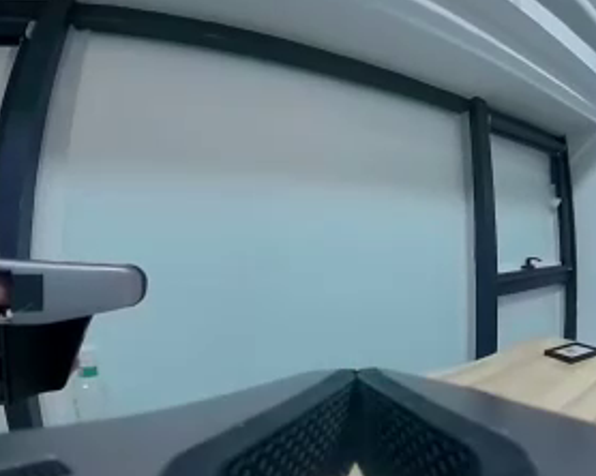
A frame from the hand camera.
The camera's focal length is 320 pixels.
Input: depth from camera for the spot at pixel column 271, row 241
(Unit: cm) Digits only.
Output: 106.7
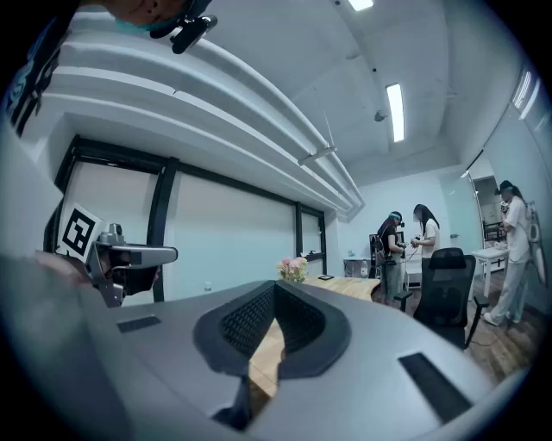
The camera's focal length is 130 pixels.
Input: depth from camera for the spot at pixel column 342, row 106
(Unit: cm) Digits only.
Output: 169.9
